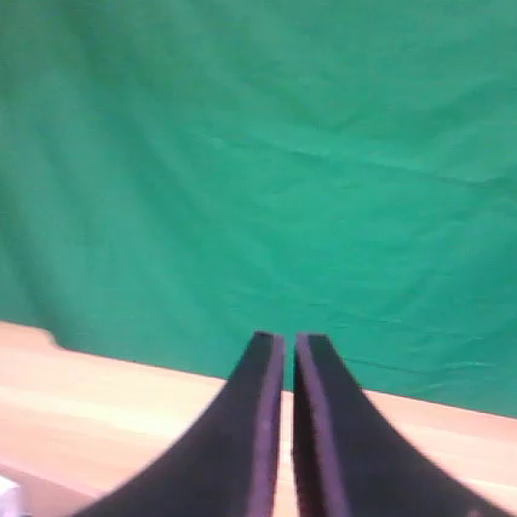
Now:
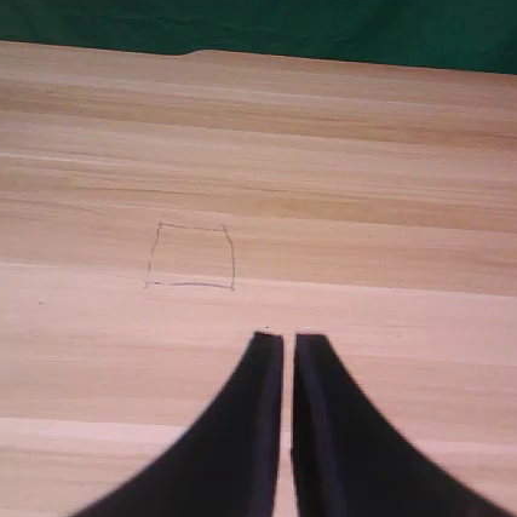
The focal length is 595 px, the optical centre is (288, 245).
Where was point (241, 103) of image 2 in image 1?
hidden
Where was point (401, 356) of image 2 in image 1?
out of view
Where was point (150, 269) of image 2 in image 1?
out of view
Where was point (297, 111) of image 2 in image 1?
hidden
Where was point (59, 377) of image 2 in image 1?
out of view
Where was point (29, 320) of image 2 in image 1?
out of view
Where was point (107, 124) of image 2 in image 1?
out of view
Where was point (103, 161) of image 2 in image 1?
out of view
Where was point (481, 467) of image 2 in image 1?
out of view
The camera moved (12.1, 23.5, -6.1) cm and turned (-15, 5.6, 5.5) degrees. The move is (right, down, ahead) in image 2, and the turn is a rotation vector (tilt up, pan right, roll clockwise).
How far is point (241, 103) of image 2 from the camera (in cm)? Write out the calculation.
Match in image 1: hidden, so can't triangulate
Depth ≈ 68.5 cm
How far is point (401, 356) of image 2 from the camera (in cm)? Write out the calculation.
Match in image 1: out of view, so can't triangulate
Depth ≈ 43.4 cm
